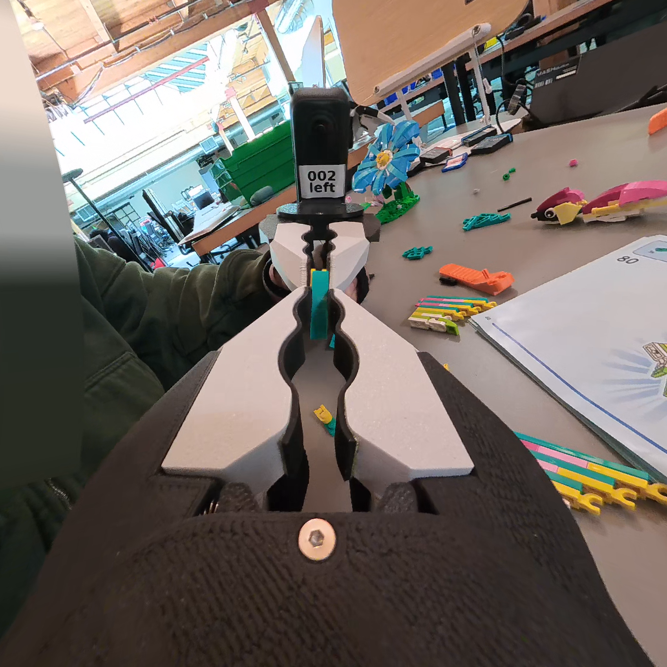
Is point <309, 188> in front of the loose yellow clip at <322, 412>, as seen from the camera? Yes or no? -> No.
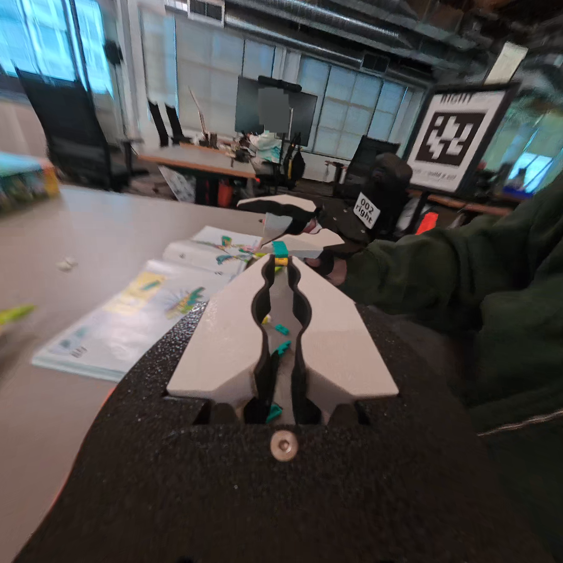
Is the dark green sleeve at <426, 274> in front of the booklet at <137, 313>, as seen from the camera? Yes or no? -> No.
